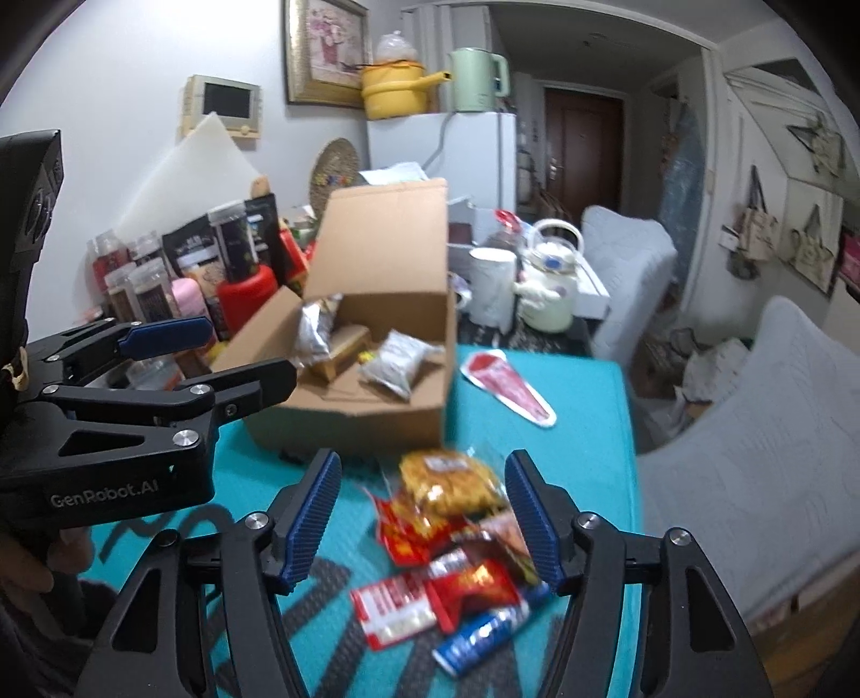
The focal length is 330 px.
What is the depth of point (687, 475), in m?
0.416
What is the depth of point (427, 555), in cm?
22.9
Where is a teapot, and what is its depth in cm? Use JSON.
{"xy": [549, 293], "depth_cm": 49.0}
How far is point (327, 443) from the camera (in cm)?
33.7
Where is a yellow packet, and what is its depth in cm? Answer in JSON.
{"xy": [449, 481], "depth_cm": 27.1}
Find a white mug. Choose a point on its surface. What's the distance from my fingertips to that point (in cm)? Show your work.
Where the fingertips would meet: pixel (425, 457), depth ~ 12.9 cm
White mug: pixel (492, 285), depth ~ 53.6 cm
Forward = object depth - fingertip depth = 53.6 - 12.9 = 40.7 cm
Right of the fingertips ~ 11.6 cm
Down from the fingertips ~ -17.3 cm
Total distance = sqrt(forward**2 + right**2 + down**2) = sqrt(40.7**2 + 11.6**2 + (-17.3)**2) = 45.7 cm
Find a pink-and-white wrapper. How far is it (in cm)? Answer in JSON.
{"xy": [511, 387], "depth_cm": 41.7}
